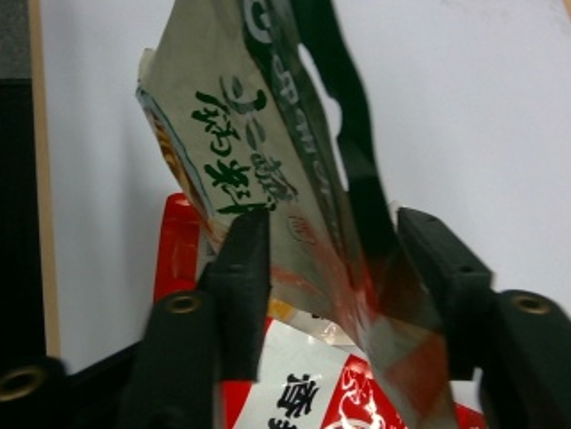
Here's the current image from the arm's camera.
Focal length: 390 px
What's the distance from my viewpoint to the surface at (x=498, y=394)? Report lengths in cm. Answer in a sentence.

The surface at (x=498, y=394) appears at a camera distance of 6 cm.

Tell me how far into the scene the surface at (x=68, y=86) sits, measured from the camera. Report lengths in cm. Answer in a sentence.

In camera coordinates, the surface at (x=68, y=86) has a depth of 26 cm.

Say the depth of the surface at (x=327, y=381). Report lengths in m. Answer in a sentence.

From the lens, the surface at (x=327, y=381) is about 0.24 m away.

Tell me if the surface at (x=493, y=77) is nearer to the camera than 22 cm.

no

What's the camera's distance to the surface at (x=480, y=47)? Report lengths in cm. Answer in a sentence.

In camera coordinates, the surface at (x=480, y=47) has a depth of 36 cm.

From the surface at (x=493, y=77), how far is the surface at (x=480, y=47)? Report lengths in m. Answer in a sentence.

Between the surface at (x=493, y=77) and the surface at (x=480, y=47), the distance is 0.03 m.

